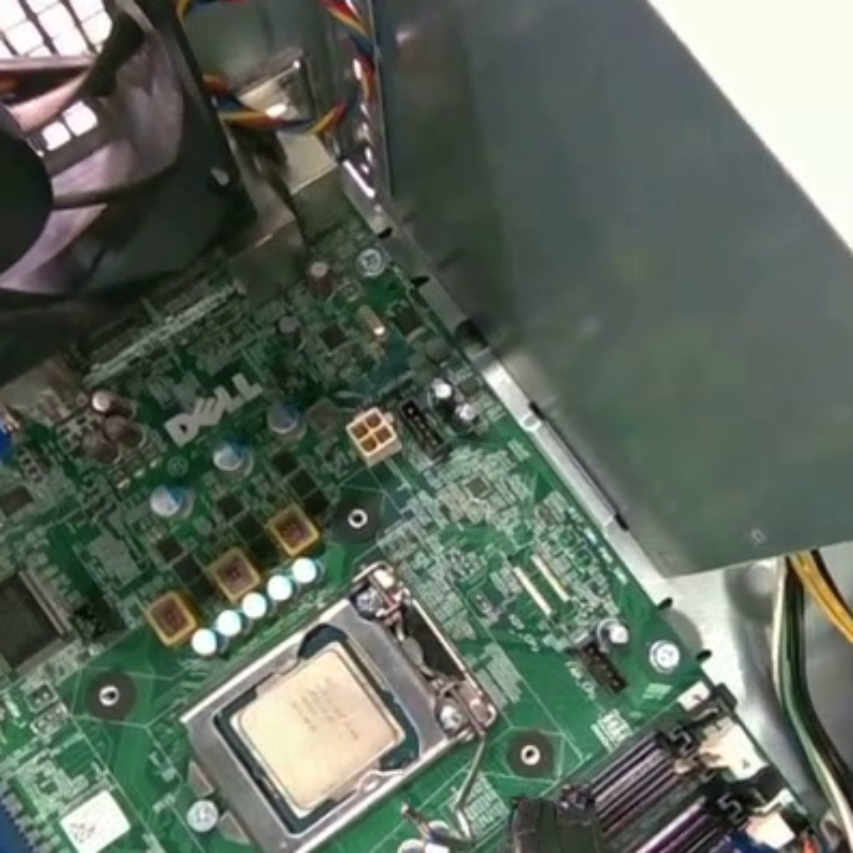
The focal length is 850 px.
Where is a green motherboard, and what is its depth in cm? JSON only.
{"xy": [243, 467], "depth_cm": 21.9}
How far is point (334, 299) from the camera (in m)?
0.23
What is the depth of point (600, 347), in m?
0.17
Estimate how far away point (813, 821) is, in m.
0.22
